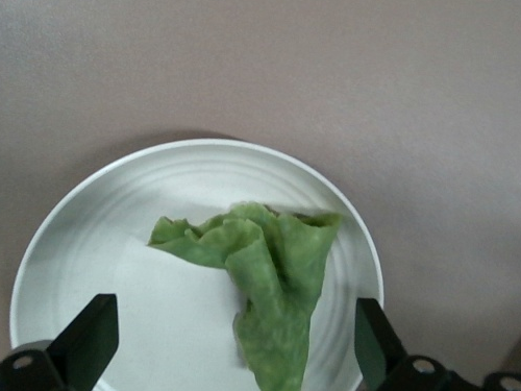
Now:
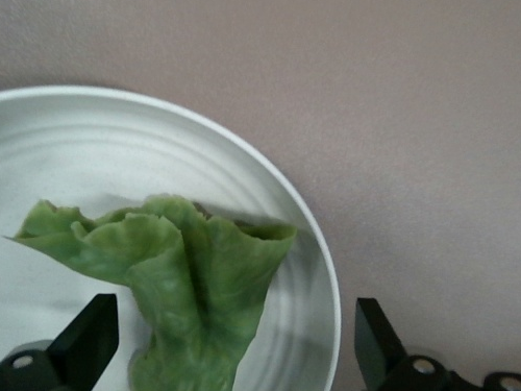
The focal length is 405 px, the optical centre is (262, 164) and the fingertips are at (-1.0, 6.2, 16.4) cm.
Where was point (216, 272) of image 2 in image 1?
[288, 253]
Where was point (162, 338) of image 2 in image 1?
[258, 302]
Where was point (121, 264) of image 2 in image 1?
[222, 254]
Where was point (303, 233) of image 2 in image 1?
[347, 217]
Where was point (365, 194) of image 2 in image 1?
[391, 181]
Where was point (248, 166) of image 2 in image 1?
[300, 175]
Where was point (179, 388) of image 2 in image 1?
[273, 334]
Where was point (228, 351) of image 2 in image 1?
[303, 307]
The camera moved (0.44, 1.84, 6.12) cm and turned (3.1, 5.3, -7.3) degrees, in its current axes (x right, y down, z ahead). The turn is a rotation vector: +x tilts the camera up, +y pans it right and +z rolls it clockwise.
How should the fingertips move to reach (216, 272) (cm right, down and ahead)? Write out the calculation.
Same point in image 1: (288, 253)
Lens distortion: small
Corrected for the turn = (288, 253) rotated by (-3.1, -5.3, 7.3) degrees = (238, 276)
Parallax in x = 238 - 216 = 22 px
Pixels from centre = 238 - 262 = -24 px
Depth = (focal length × move right - pixels from centre × move ahead) / parallax = (405 × 0.44 - (-24) × 6.12) / 22 = (178.2 - (-146.88)) / 22 = 325.08 / 22 = 14.8 cm
Right of the camera = (x - centre x) × depth / focal length = (216 - 262) × 14.8 / 405 = -1.7 cm
Down from the camera = (y - centre y) × depth / focal length = (272 - 164) × 14.8 / 405 = 3.9 cm
From the fingertips = (right, down, depth) - fingertips = (-1.7, 3.9, 14.8) - (-1.0, 6.2, 16.4) = (-0.7, -2.3, -1.6) cm
Is that point where the fingertips would close? no
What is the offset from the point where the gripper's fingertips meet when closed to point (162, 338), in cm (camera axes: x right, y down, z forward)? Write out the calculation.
Same point in image 1: (258, 302)
Lens distortion: small
Corrected for the turn = (258, 302) rotated by (-3.1, -5.3, 7.3) degrees = (201, 324)
Parallax in x = 201 - 162 = 39 px
Pixels from centre = 201 - 262 = -61 px
Depth = (focal length × move right - pixels from centre × move ahead) / parallax = (405 × 0.44 - (-61) × 6.12) / 39 = (178.2 - (-373.32)) / 39 = 551.52 / 39 = 14.1 cm
Right of the camera = (x - centre x) × depth / focal length = (162 - 262) × 14.1 / 405 = -3.5 cm
Down from the camera = (y - centre y) × depth / focal length = (338 - 164) × 14.1 / 405 = 6.1 cm
From the fingertips = (right, down, depth) - fingertips = (-3.5, 6.1, 14.1) - (-1.0, 6.2, 16.4) = (-2.5, -0.1, -2.3) cm
Is that point where the fingertips would close? maybe
